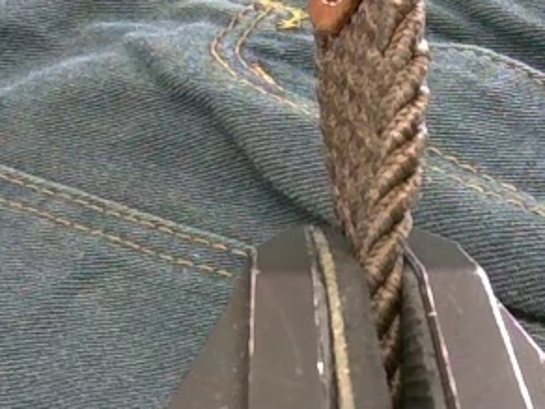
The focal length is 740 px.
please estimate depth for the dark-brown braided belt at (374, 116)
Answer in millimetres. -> About 75 mm from the camera.
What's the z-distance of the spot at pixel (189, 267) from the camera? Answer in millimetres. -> The camera is 146 mm from the spot at pixel (189, 267).
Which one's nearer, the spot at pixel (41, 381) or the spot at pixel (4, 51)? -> The spot at pixel (41, 381) is closest.
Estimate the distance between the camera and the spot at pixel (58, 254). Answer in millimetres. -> I'd say 153 mm.
